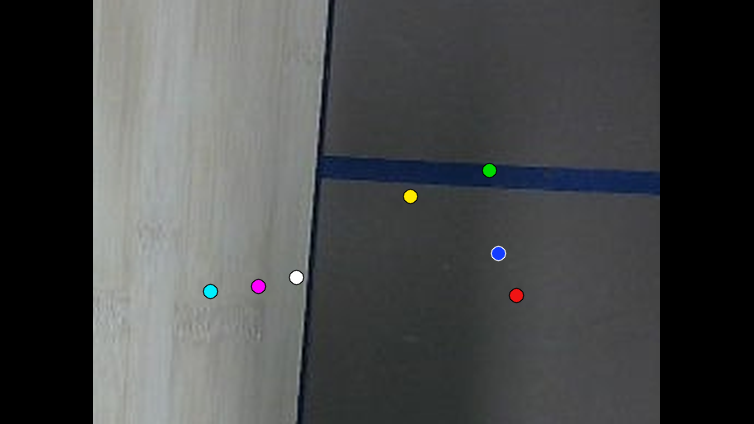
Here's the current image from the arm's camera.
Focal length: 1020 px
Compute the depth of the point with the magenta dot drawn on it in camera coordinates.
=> 0.43 m
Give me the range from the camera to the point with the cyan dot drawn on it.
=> 0.43 m
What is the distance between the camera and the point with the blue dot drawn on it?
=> 0.45 m
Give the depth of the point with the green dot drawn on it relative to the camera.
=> 0.45 m
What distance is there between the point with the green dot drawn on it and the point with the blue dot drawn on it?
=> 0.04 m
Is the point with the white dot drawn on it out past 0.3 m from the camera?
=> yes
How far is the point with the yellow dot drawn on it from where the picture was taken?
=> 0.44 m
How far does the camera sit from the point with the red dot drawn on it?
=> 0.46 m
